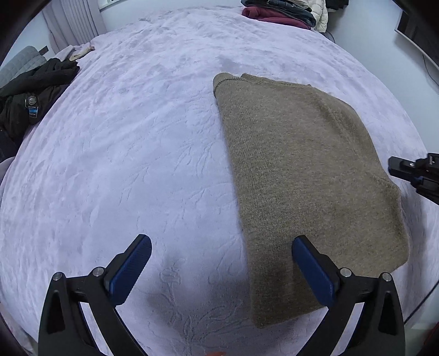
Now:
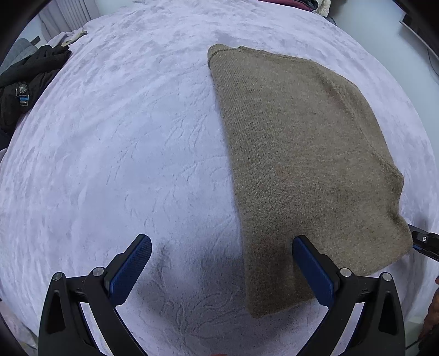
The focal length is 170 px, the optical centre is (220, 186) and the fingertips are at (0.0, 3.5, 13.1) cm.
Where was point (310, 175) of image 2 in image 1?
[308, 197]
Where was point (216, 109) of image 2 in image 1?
[220, 138]
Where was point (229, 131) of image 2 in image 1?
[234, 160]
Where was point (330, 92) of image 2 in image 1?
[326, 117]
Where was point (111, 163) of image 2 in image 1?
[123, 186]
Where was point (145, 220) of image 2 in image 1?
[156, 240]
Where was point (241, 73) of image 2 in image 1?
[245, 104]
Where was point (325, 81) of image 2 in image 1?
[322, 107]
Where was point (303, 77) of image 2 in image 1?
[302, 104]
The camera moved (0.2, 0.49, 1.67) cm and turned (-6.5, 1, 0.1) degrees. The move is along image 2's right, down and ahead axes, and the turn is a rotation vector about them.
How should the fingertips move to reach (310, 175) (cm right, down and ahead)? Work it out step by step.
In image 1: (308, 197)
Lens distortion: too large to triangulate
Estimated depth ≈ 11.8 cm
Right of the camera ≈ 7.0 cm
Down from the camera ≈ -0.9 cm
Offset = (right, down, depth) - fingertips = (7.0, -0.9, 11.8) - (0.0, 3.5, 13.1) = (7.0, -4.4, -1.3) cm
Between the fingers? no
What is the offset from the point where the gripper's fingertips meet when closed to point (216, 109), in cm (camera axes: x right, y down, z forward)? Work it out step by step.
In image 1: (220, 138)
Lens distortion: small
With the camera's turn undone = (220, 138) rotated by (6.5, -1, -0.1) degrees = (217, 116)
Shift in y = 116 - 109 = 7 px, too small to triangulate
Estimated depth ≈ 17.7 cm
Right of the camera ≈ -0.5 cm
Down from the camera ≈ -8.6 cm
Offset = (right, down, depth) - fingertips = (-0.5, -8.6, 17.7) - (0.0, 3.5, 13.1) = (-0.5, -12.1, 4.6) cm
Between the fingers? no
